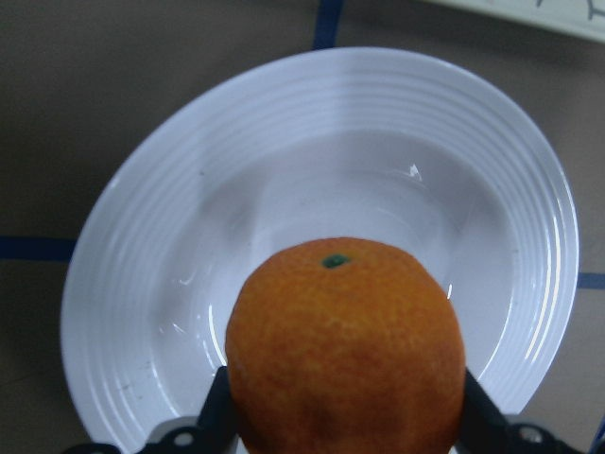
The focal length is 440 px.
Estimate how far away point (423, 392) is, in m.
0.11
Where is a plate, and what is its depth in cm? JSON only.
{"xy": [388, 146], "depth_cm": 16.9}
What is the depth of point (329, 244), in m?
0.14
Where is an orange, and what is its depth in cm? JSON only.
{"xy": [345, 350], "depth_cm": 11.0}
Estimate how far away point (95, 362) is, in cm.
15.6
